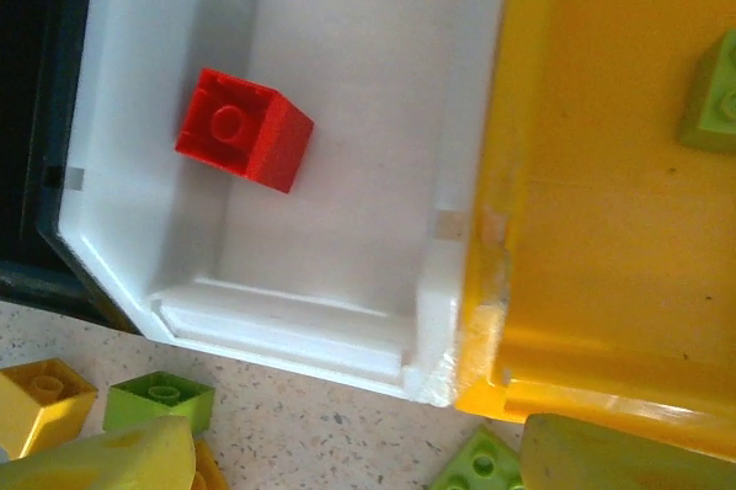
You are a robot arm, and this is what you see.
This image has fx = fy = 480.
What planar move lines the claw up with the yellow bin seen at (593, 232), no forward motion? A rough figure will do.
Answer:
Right by 0.09 m and up by 0.01 m
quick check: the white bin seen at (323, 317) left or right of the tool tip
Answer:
Left
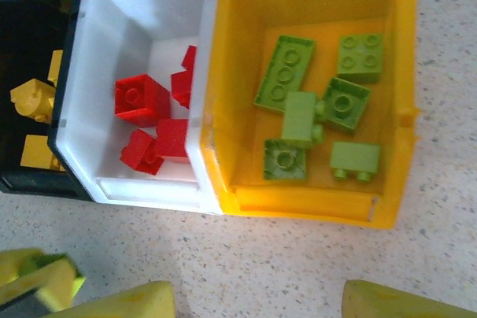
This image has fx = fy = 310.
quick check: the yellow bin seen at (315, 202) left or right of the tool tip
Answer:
Right
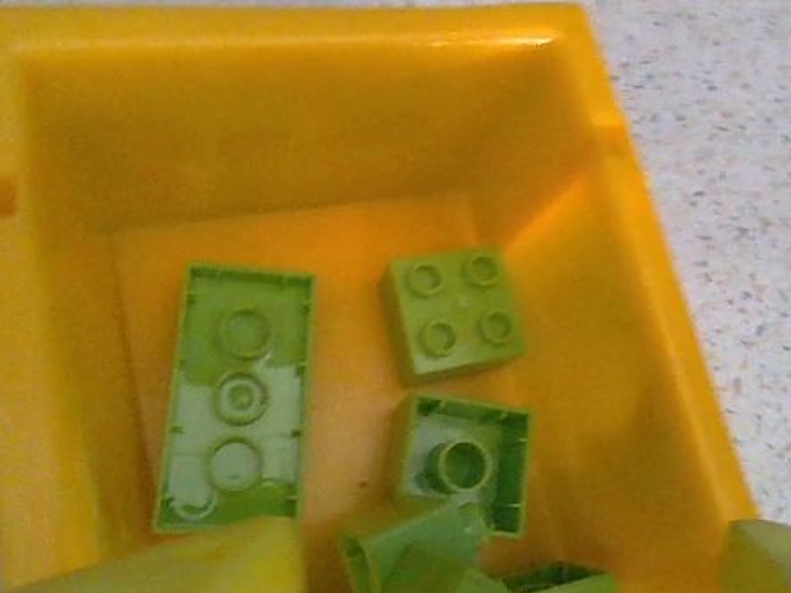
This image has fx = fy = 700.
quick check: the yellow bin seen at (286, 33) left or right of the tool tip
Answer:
Left
